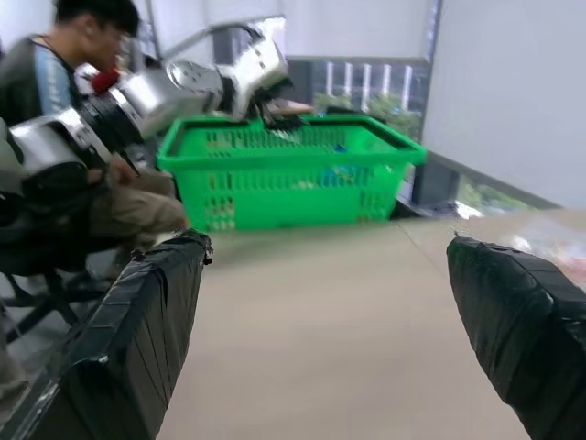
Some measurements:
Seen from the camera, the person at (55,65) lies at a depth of 36.8 in.
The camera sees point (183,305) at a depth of 3.2 in.
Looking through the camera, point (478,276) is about 3.3 in away.
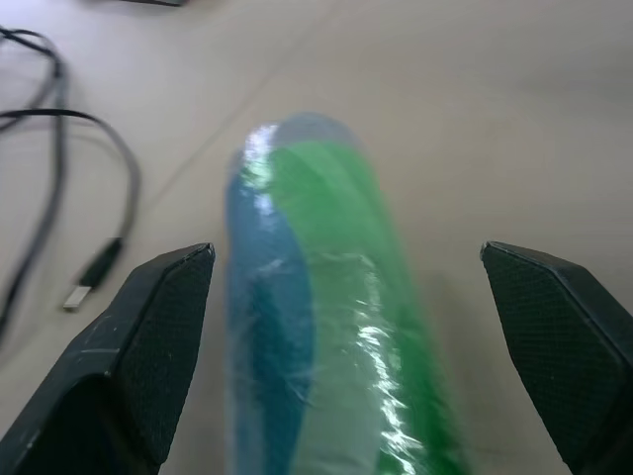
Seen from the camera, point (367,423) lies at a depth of 2.9 in.
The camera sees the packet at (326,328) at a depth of 3.3 in.
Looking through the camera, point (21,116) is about 9.0 in away.
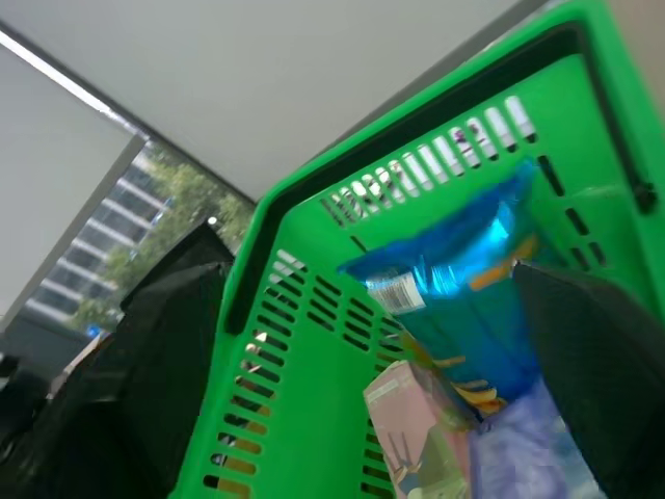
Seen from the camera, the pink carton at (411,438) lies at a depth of 9.5 in.
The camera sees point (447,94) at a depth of 8.8 in.
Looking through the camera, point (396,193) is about 11.5 in away.
